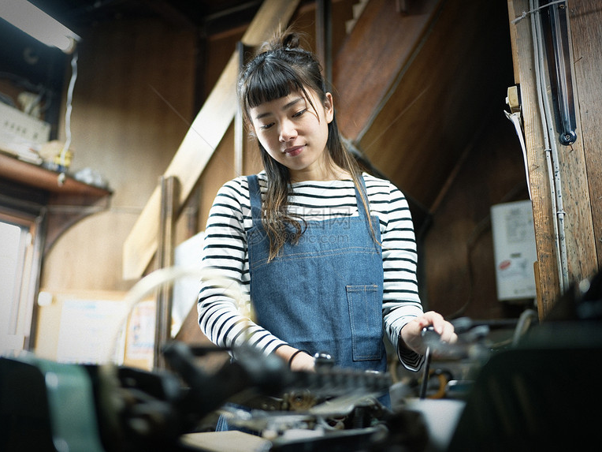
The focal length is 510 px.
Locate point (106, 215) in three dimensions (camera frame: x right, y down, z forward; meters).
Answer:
(-0.94, -0.05, 2.43)

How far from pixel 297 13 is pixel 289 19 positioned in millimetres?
79

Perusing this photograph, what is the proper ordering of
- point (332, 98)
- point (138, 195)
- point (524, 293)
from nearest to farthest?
1. point (332, 98)
2. point (524, 293)
3. point (138, 195)

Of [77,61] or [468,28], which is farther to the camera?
[77,61]

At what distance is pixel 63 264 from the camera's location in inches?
92.2

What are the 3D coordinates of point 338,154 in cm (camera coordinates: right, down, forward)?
(8, -16, 114)

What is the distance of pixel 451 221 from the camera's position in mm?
2336

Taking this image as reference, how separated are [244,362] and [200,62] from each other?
8.06 ft

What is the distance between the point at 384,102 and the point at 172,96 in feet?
4.34

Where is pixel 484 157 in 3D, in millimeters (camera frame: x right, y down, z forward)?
(828, -310, 2308)

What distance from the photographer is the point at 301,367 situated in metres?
0.64

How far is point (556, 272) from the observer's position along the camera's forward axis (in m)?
0.90

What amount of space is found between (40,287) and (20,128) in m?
0.72

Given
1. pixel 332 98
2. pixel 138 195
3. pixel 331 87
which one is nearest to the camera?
pixel 332 98

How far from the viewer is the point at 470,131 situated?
2.29 meters

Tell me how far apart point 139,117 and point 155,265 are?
819 millimetres

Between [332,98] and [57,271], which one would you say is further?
[57,271]

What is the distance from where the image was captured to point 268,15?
203 centimetres

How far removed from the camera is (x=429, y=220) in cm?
235

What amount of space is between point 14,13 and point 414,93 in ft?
4.82

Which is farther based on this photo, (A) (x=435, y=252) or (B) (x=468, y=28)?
(A) (x=435, y=252)

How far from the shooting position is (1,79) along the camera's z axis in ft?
7.29

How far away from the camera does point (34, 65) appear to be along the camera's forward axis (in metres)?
2.41
